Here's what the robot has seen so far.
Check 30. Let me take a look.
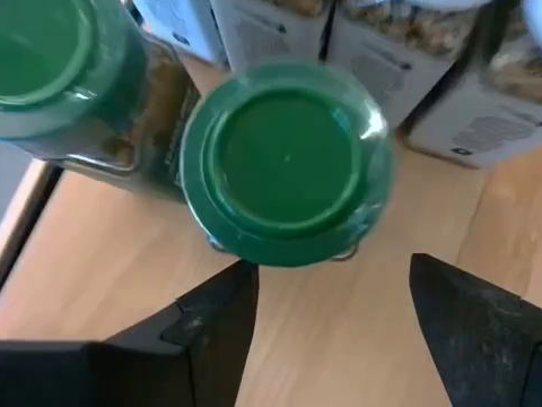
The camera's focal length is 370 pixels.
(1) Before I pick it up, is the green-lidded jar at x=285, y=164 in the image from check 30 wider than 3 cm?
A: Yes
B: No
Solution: A
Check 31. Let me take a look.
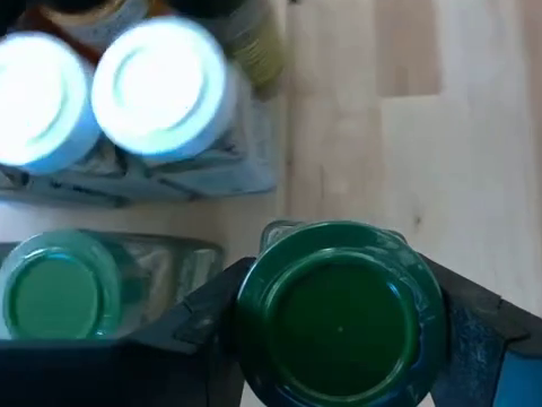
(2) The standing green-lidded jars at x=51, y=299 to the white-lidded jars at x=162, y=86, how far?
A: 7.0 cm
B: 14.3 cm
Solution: A
